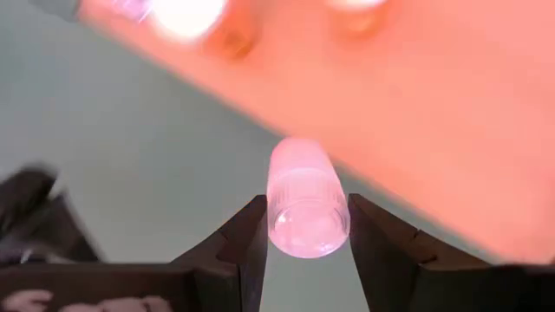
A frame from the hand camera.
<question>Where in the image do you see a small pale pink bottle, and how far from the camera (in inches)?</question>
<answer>x=303, y=198, 4 inches</answer>
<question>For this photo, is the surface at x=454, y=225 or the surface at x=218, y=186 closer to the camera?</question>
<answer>the surface at x=454, y=225</answer>
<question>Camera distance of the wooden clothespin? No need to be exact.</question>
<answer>The camera can't see the wooden clothespin from here.</answer>
